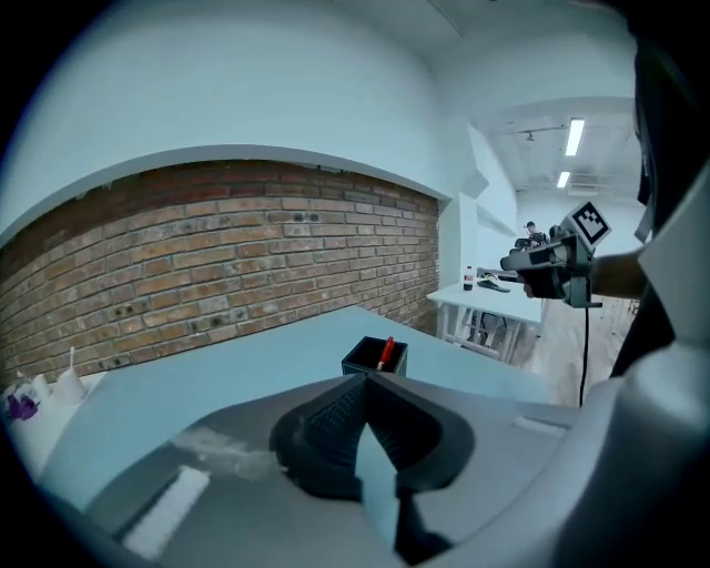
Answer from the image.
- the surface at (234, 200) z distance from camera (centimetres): 48
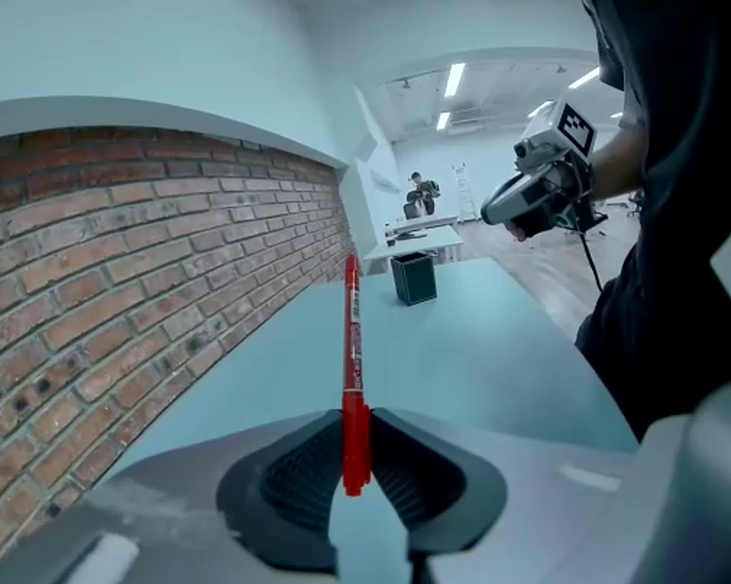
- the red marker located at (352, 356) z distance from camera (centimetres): 12
